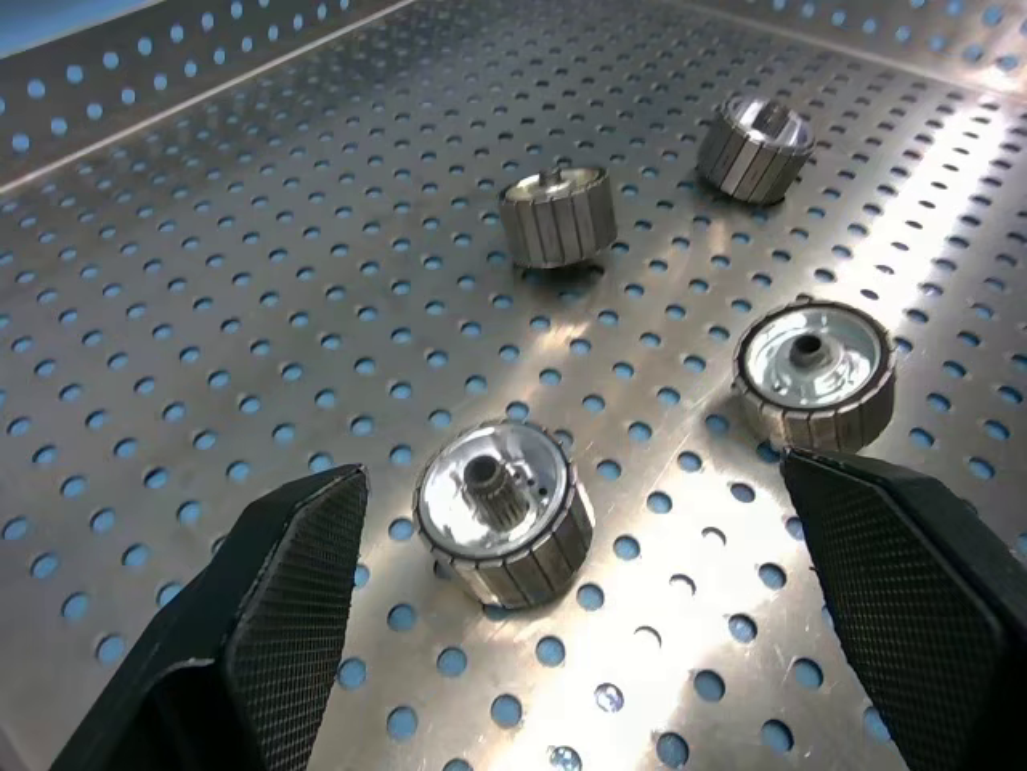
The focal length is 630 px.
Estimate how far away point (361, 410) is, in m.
0.176
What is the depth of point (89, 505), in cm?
15.9
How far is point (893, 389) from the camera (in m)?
0.150
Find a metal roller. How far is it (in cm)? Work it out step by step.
Location: (501, 505)
Endpoints: (457, 436), (555, 596)
Span in the image = √((555 - 457)² + (596 - 436)²) = 188 px
True span ≈ 4.3 cm
Depth = focal length · true span / span in the image = 630 · 4.3 / 188 = 14.4 cm
